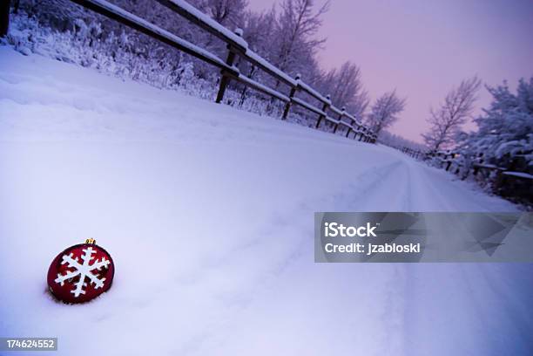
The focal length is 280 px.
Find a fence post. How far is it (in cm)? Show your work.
Position in the image: (223, 72)
Edge pixels: (218, 102), (238, 29)
Apparent span = √((238 − 218)² + (102 − 29)²) = 76 px
True span ≈ 123.2 cm
Distance from the camera = focal length × true span ÷ apparent span = 280 × 123.2 ÷ 76 = 453.9 cm
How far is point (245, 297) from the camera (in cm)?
165.8
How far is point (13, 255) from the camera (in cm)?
143.3
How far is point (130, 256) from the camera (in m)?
1.592
